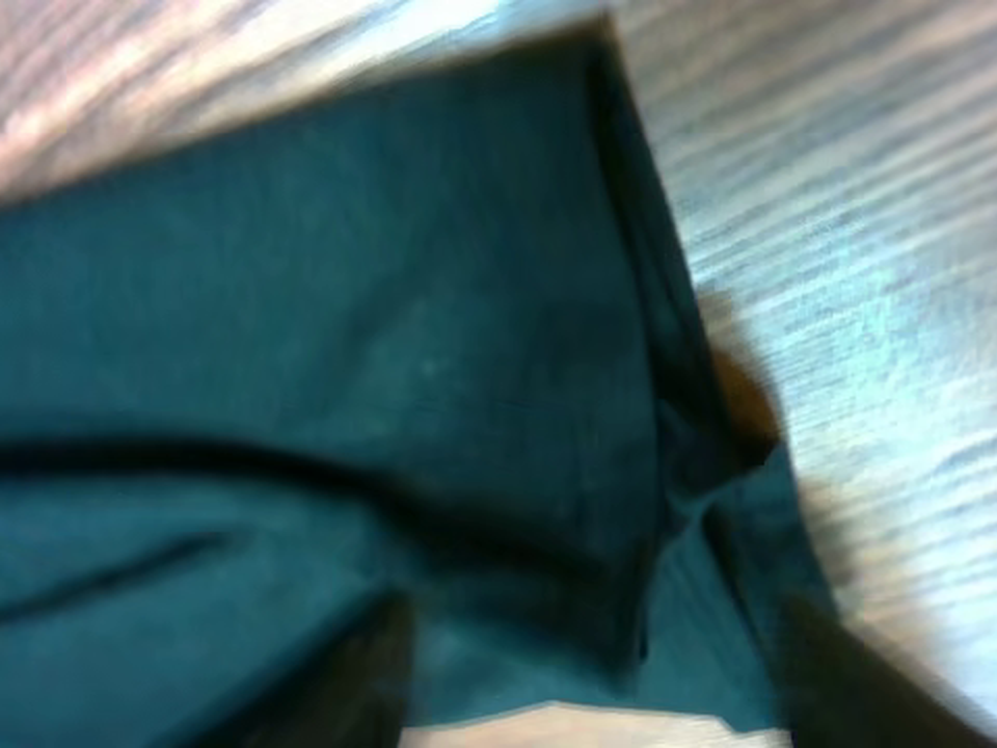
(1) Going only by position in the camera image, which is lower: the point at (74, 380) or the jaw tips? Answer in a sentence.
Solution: In the camera image, the jaw tips appear lower than the point at (74, 380).
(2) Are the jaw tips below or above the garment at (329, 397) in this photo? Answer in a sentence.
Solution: In the photo, the jaw tips are below the garment at (329, 397).
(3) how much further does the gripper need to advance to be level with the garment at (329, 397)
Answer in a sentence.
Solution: Along where the gripper points, the separation between its tips and the garment is 72 millimetres.
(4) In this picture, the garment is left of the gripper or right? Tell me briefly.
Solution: Measured against the claw, the garment lies left.
